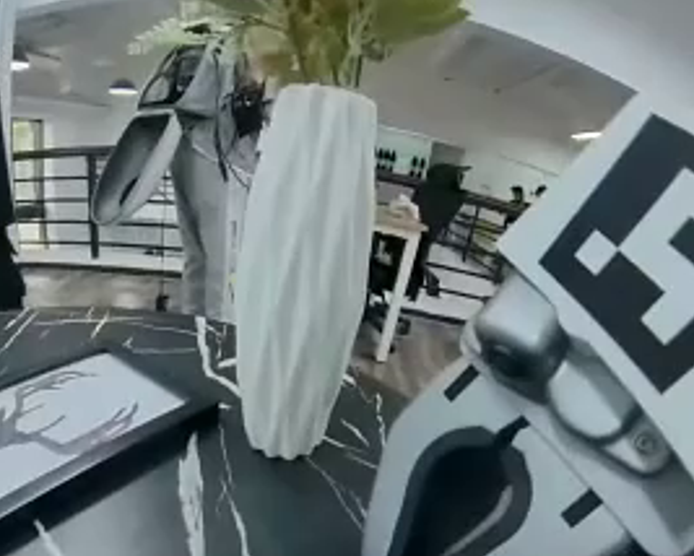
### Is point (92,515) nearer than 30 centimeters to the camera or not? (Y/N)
Y

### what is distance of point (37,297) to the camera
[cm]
approx. 237 centimeters

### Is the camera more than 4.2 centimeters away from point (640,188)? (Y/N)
Y

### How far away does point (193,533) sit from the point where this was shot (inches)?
approx. 6 inches

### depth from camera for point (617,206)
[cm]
approx. 10 centimeters

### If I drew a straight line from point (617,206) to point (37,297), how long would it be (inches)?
approx. 125 inches

